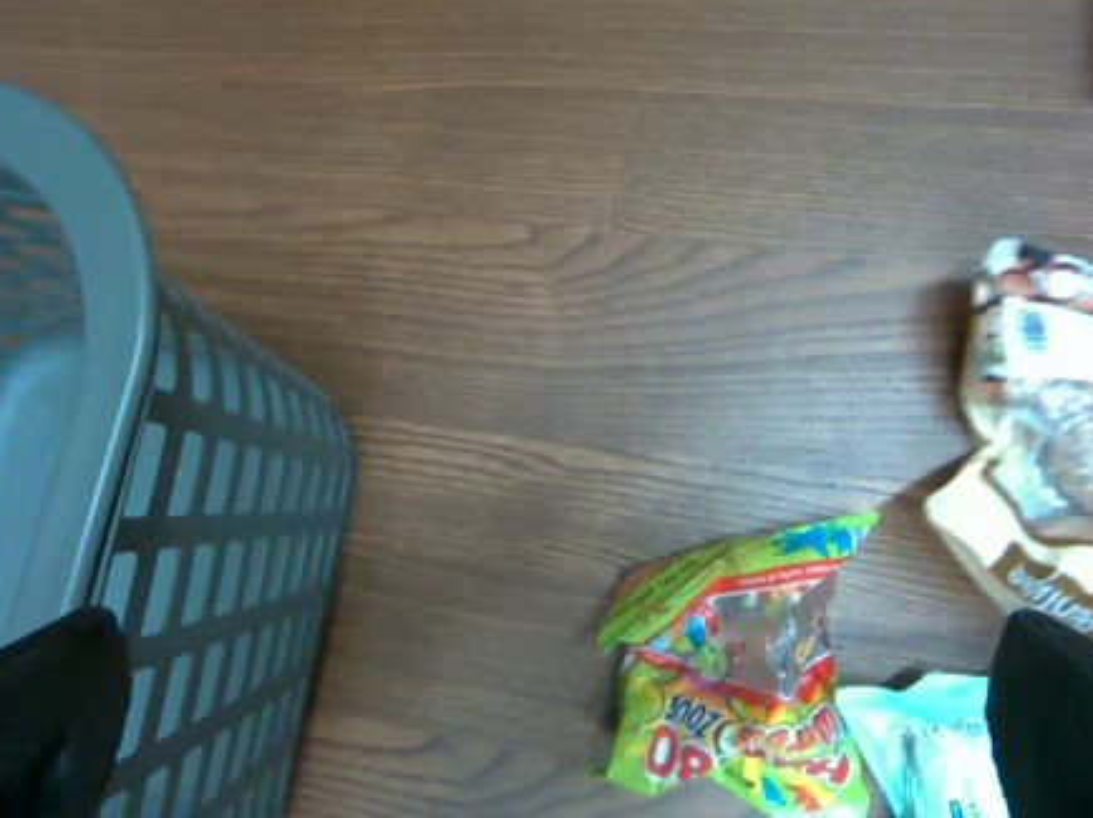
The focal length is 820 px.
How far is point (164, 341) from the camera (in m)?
0.240
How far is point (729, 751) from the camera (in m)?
0.376
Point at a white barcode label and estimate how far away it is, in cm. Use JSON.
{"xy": [1061, 343], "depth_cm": 39.1}
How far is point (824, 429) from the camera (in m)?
0.434
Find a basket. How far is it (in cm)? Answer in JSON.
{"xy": [31, 449], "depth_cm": 47.2}
